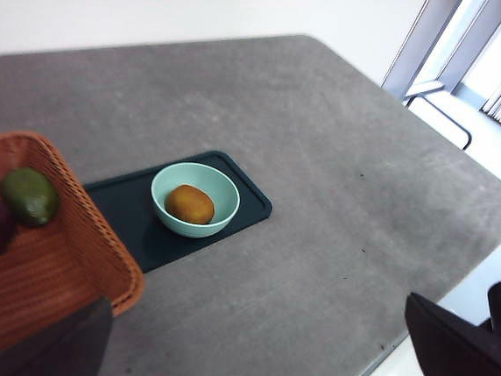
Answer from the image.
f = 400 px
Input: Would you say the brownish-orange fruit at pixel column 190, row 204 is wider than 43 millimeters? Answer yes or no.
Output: yes
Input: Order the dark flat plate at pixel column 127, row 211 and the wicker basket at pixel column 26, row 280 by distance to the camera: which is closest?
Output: wicker basket
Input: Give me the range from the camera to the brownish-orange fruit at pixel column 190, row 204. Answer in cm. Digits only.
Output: 53.9
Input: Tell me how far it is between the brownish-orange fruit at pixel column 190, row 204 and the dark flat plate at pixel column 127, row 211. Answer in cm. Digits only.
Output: 9.4
